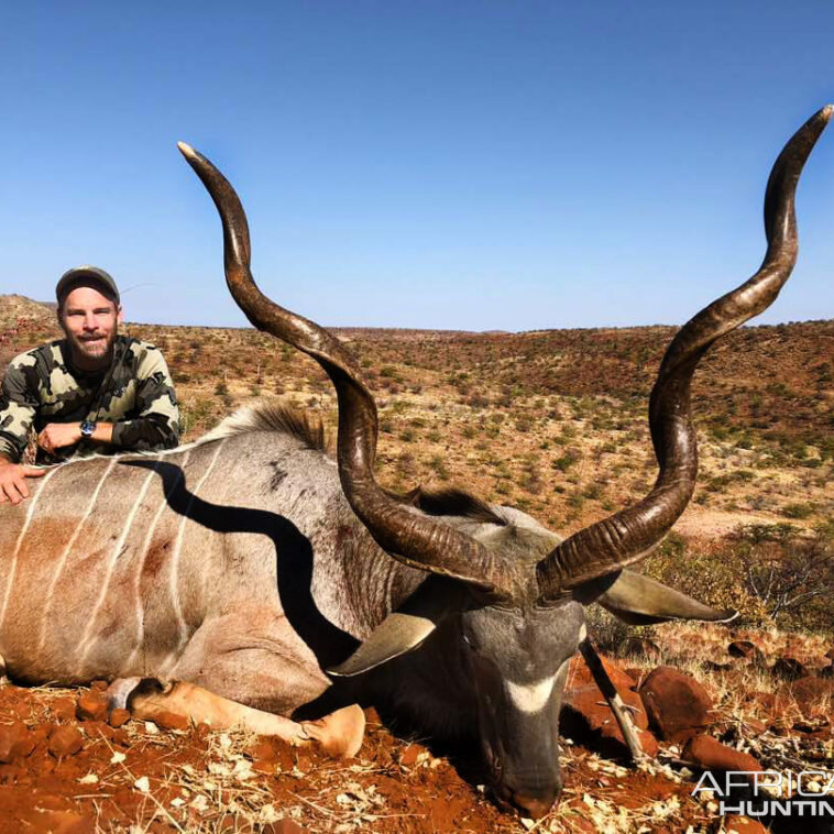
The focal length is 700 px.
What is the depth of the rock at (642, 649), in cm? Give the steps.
Edges: (625, 645), (660, 651)
Real size ≈ 29.4 cm
Size in pixels = √((660 − 625)² + (651 − 645)²) = 36 px
Depth = focal length × real size / size in pixels = 700 × 29.4 / 36 = 571.7 cm
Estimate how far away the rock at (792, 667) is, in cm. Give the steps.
Edges: (771, 672), (809, 672)
Real size ≈ 27.6 cm
Size in pixels = 809 − 771 = 38 px
Depth = focal length × real size / size in pixels = 700 × 27.6 / 38 = 508.4 cm
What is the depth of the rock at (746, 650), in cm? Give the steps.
Edges: (727, 648), (762, 653)
Real size ≈ 29.3 cm
Size in pixels = √((762 − 727)² + (653 − 648)²) = 35 px
Depth = focal length × real size / size in pixels = 700 × 29.3 / 35 = 586.0 cm
